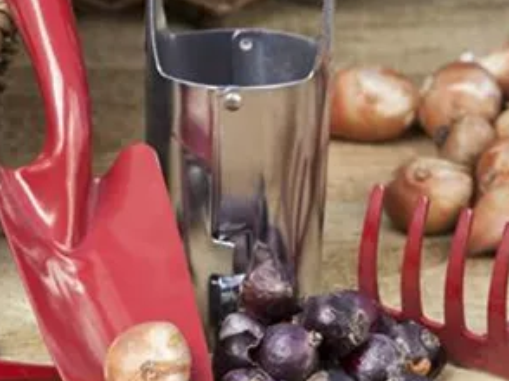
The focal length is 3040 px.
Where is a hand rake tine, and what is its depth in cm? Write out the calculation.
Location: (501, 286)
Edges: (494, 343), (508, 222)
Span in the image = √((508 − 494)² + (343 − 222)²) = 122 px
True span ≈ 5.0 cm
Depth = focal length × true span ÷ span in the image = 3040 × 5.0 ÷ 122 = 124.6 cm
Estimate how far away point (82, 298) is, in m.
1.221
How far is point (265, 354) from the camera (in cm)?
120.5
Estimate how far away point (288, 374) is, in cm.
120.4
